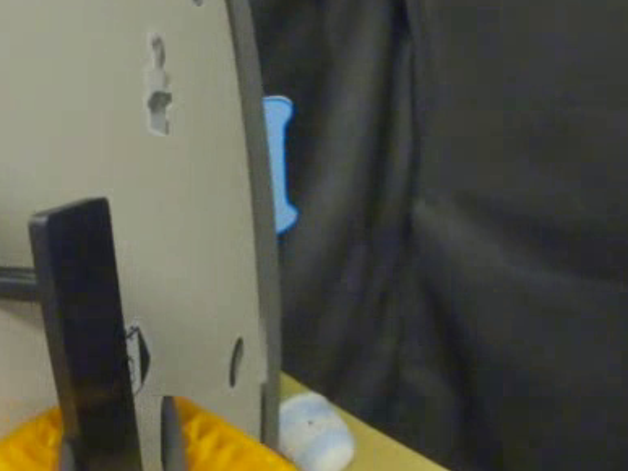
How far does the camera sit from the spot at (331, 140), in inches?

41.4 in.

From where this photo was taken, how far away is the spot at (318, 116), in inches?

40.4 in.

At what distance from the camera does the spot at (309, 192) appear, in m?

1.052 m.

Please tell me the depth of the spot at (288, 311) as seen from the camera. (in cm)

108.0 cm.

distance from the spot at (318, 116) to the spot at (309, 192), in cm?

17.2 cm.

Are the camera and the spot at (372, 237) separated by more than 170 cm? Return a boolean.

False

